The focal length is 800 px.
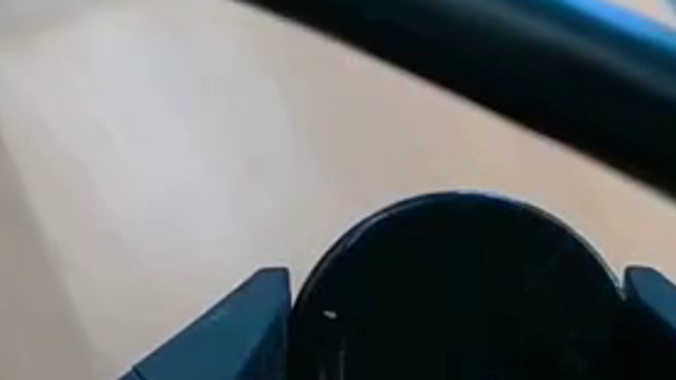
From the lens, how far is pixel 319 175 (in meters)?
0.226

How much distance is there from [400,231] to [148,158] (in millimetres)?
147

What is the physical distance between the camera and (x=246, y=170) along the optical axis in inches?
8.99

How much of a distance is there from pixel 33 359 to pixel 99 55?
0.589ft

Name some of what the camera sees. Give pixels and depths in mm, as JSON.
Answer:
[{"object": "round black-lidded jar", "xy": [459, 373], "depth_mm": 97}]

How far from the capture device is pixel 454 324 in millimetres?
97

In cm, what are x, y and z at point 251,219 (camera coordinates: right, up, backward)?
(-2.4, -0.8, -22.3)

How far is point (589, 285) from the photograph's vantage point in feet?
0.316

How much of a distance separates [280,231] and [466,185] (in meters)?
0.054

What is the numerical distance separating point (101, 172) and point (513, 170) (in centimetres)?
11.7

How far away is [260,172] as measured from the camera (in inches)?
8.97

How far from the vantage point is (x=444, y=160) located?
225 mm

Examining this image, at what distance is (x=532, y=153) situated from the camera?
22.4 centimetres

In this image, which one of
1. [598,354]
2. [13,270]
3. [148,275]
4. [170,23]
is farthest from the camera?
[13,270]

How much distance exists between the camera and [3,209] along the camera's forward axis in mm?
389

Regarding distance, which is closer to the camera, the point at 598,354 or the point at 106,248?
the point at 598,354

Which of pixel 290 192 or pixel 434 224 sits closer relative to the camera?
pixel 434 224

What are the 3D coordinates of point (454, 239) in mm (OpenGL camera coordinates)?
(15, -6, -98)
